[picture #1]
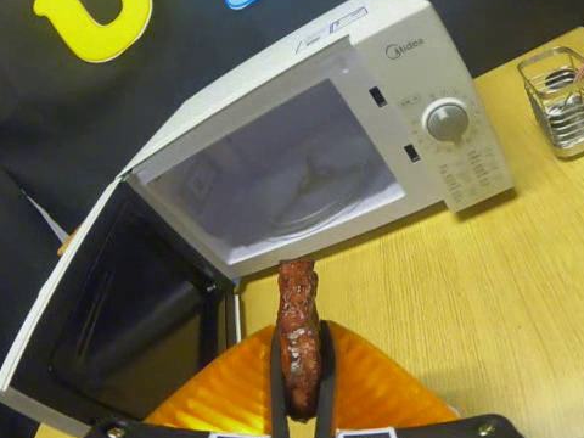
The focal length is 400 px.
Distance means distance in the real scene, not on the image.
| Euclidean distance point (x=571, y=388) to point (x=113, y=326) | 0.34 m |
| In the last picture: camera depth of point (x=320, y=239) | 0.47 m |
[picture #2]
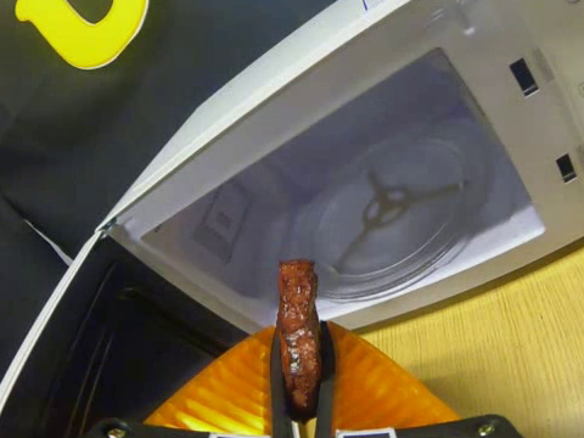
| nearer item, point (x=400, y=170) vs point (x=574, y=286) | point (x=574, y=286) |
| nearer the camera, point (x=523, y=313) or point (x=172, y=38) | point (x=523, y=313) |
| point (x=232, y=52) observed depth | 0.60 m |
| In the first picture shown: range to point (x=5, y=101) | 0.82 m |
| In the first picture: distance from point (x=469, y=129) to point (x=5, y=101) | 1.09 m |
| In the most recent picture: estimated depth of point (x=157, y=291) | 0.29 m |
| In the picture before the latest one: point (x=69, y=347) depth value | 0.23 m |
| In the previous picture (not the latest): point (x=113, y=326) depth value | 0.29 m |
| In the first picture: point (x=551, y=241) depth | 0.30 m |
